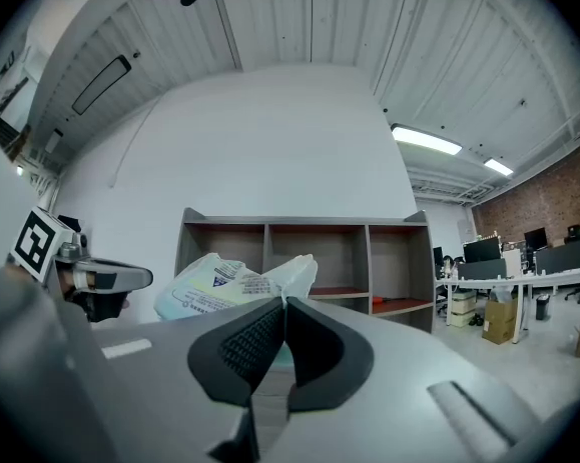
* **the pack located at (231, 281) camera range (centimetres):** 13
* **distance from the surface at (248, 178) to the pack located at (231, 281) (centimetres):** 59
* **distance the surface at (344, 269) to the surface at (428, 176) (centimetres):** 334
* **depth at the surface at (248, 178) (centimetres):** 64
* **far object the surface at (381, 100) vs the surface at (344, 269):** surface at (381, 100)
